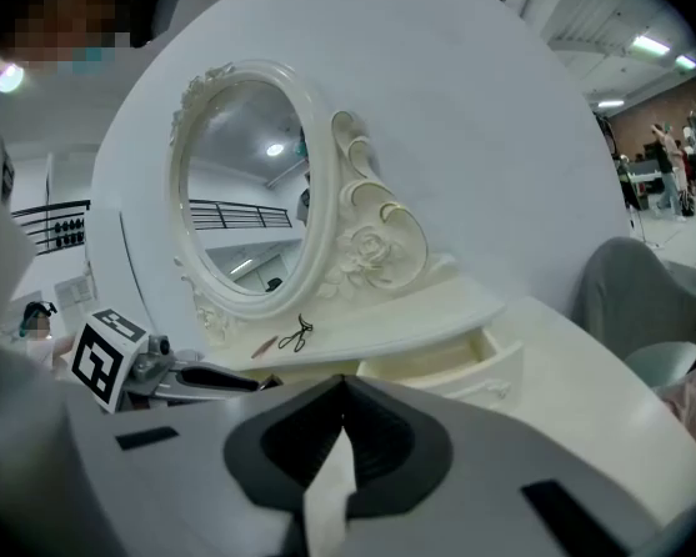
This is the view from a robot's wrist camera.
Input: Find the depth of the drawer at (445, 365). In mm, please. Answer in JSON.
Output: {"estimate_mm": 210}
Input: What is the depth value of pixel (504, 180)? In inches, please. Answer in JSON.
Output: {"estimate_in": 9.6}
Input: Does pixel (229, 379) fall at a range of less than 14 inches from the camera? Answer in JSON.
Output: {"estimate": true}
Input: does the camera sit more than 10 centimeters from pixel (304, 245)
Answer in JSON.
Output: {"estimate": true}
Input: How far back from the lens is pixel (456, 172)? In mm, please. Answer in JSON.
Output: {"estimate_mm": 264}
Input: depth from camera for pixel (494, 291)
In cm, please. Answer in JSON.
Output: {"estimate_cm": 29.0}
